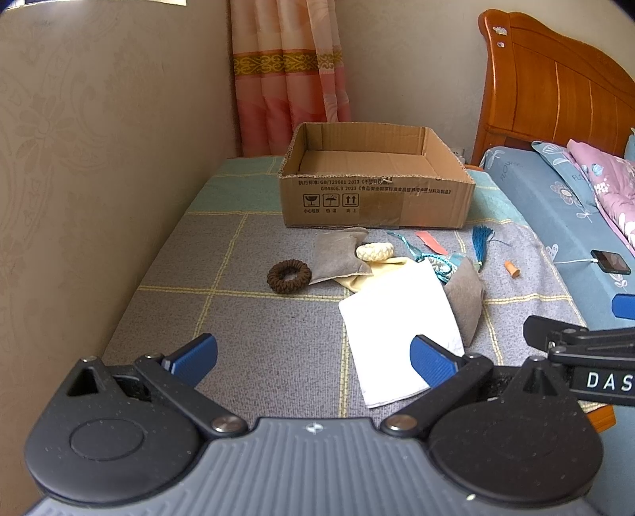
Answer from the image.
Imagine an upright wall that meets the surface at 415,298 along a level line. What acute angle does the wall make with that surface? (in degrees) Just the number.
61
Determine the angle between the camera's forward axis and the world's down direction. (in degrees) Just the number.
48
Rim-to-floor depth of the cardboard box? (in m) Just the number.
0.064
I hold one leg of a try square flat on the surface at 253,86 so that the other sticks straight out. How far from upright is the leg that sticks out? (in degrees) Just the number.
83
